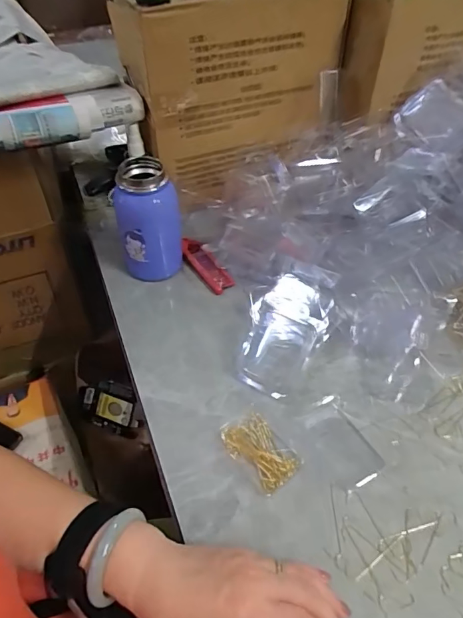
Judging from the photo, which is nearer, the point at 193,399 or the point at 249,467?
the point at 249,467

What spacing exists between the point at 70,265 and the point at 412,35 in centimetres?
61.4

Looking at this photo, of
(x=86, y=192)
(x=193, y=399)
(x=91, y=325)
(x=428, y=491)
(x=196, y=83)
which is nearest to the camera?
(x=428, y=491)

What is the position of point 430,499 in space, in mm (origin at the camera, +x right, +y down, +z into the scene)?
(177, 169, 394)

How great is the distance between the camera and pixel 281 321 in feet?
1.63

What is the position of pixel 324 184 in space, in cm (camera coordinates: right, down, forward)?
(12.8, -17.1, 61.1)

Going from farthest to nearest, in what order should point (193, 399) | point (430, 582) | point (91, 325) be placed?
point (91, 325) → point (193, 399) → point (430, 582)

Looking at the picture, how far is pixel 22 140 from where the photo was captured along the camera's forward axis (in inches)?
20.24

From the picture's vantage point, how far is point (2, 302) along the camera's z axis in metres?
0.74

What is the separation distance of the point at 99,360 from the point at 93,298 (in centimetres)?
12.6

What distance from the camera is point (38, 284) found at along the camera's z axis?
2.477ft

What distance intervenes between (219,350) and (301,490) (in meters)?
0.17

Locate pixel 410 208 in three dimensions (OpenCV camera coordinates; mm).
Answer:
(235, -131, 583)

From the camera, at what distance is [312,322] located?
495mm

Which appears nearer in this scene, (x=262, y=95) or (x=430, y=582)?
(x=430, y=582)

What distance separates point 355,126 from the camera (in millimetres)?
584

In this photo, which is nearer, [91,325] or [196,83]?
[196,83]

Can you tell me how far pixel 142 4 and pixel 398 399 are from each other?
1.676 feet

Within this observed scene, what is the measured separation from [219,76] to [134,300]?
30.6 cm

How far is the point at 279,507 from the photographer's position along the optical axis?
1.270 feet

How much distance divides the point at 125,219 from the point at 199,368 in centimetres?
19.3

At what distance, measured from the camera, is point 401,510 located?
0.39 metres

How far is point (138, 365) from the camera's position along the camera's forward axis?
1.606ft
